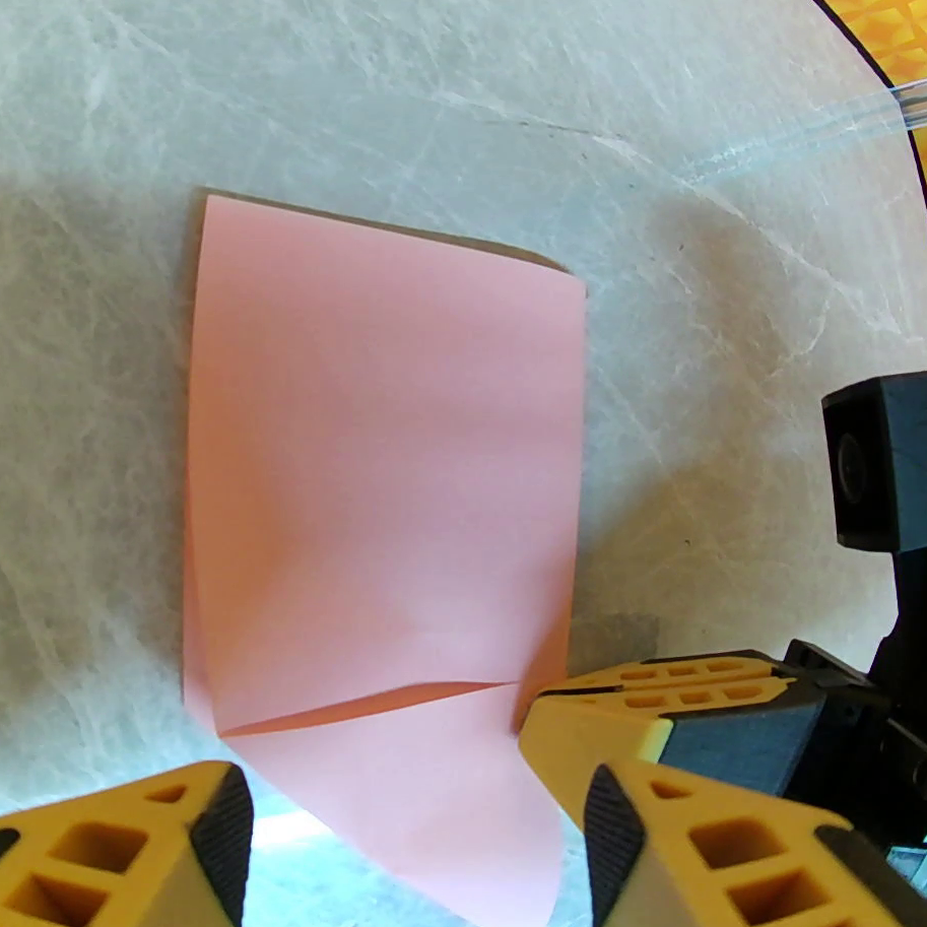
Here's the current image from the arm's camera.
1. Up or down, going by the wrist camera, to point the end effector at the paper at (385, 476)? Use a full sentence.
Going by the hand-eye camera, the hand must shift toward the paper up.
2. Tell me how much farther the gripper must advance to line up with the paper. Use a full sentence.
The forward offset of the paper from the gripper's fingertips along the gripper's pointing direction is 6.4 cm.
3. How far do I shift left or right to line up with the paper? Use a full sentence.
The off-center distance of the paper from the gripper centerline is 0.5 cm to the right.
